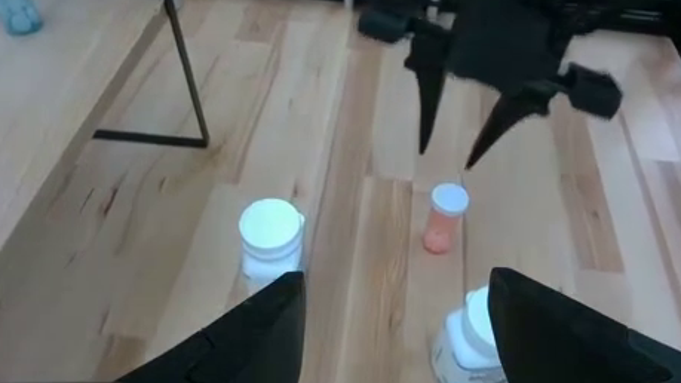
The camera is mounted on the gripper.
What's the range from the camera to the blue-labelled bottle at (475,340), in mm?
262 millimeters
Looking at this photo, what's the depth of the white-capped bottle at (269,227), in mm?
298 millimeters
Report the point-to-point distance between the blue-labelled bottle at (475,340) and the white-capped bottle at (269,227). In mm, please.
138 millimeters
Let me know the depth of pixel (95,364). In mm, please.
322 millimeters
Estimate the camera's range to pixel (276,362). In mm, please.
79 millimeters
